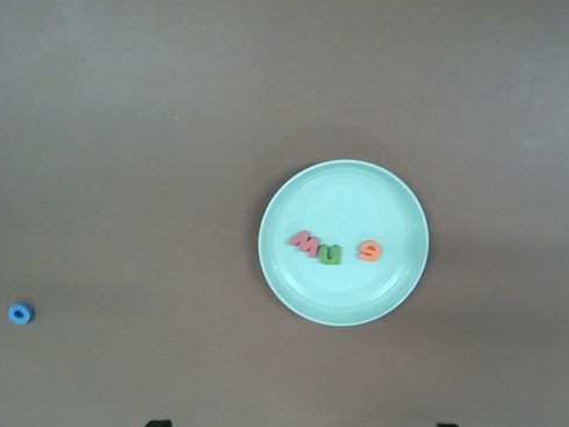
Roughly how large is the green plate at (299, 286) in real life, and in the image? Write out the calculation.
Real span ≈ 19.9 cm
Edges: (258, 243), (429, 243)
Apparent span = 429 - 258 = 171 px
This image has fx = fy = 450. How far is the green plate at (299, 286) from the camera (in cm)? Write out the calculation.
Depth = focal length · real span / apparent span = 450 · 19.9 / 171 = 52.4 cm
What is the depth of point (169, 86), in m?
0.481
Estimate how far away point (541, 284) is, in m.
0.572
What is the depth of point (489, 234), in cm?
54.9
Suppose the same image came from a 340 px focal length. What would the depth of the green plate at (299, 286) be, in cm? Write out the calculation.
Depth = focal length · real span / apparent span = 340 · 19.9 / 171 = 39.6 cm
